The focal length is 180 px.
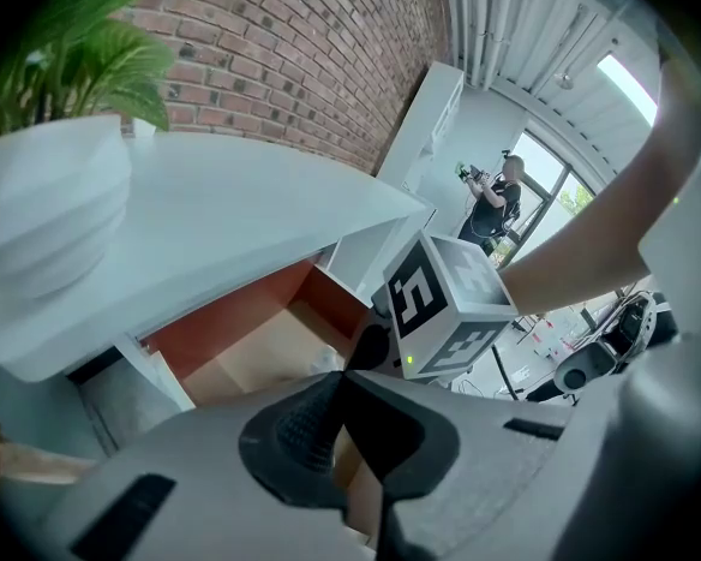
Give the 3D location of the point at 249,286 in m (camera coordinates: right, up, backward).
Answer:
(-0.125, -0.007, -0.205)

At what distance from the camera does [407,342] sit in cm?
11.8

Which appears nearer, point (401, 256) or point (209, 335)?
point (401, 256)

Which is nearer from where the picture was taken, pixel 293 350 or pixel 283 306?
pixel 293 350

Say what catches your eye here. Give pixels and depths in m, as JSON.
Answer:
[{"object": "drawer", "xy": [252, 338], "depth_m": 0.280}]

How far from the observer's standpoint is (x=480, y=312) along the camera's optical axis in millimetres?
86

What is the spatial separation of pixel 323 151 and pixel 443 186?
2.167 metres

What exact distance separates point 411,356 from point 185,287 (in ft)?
0.409

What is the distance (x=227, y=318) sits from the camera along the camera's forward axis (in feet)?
0.668

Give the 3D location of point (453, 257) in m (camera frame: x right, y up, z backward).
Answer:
(0.066, 0.015, -0.109)

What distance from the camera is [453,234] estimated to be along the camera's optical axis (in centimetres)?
257.2

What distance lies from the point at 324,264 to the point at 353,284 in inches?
24.71

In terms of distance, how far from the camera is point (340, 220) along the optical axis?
14.7 centimetres

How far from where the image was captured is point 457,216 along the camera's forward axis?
243.3 centimetres

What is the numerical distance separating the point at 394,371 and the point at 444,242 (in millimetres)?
122

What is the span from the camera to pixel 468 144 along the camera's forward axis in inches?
76.94

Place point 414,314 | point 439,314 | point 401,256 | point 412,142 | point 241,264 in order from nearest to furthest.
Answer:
1. point 241,264
2. point 439,314
3. point 414,314
4. point 401,256
5. point 412,142

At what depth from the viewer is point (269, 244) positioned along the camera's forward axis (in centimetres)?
7.6
